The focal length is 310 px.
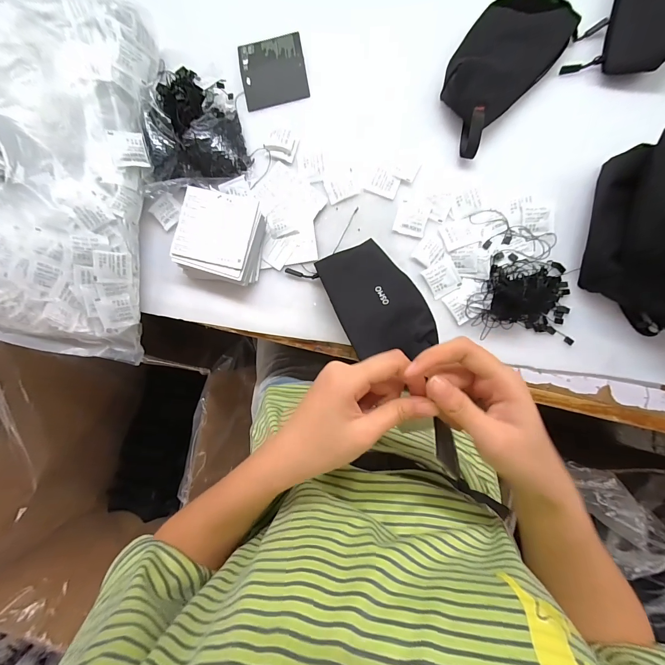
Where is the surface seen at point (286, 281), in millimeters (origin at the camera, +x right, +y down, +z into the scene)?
(-63, -69, 423)

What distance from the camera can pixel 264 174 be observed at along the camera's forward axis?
0.44 metres

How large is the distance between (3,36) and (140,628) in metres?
0.68

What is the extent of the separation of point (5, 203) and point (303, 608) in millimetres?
537

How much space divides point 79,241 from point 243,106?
287mm

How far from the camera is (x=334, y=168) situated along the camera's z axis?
1.392ft

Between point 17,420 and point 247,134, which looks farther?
point 17,420

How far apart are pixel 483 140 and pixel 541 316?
0.24 metres

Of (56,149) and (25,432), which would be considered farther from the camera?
(25,432)

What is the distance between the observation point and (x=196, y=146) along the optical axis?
0.41 m

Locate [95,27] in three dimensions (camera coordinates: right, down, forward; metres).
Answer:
(-0.299, -0.384, 0.395)

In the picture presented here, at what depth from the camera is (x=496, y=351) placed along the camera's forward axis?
0.39 meters

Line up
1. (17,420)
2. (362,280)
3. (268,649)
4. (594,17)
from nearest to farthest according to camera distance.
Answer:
(268,649), (362,280), (594,17), (17,420)

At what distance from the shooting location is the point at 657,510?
76.1cm

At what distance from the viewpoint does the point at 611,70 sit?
39.4 cm

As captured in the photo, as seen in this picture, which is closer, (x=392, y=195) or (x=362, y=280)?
(x=362, y=280)

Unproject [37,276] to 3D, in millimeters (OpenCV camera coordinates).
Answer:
(-364, -70, 387)

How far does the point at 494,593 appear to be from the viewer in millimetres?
209

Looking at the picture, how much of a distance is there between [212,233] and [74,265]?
0.17 meters

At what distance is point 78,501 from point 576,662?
3.750 feet

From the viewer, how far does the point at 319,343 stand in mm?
421

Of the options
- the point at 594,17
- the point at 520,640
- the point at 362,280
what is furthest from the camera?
the point at 594,17

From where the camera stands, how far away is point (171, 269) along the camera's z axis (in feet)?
1.47
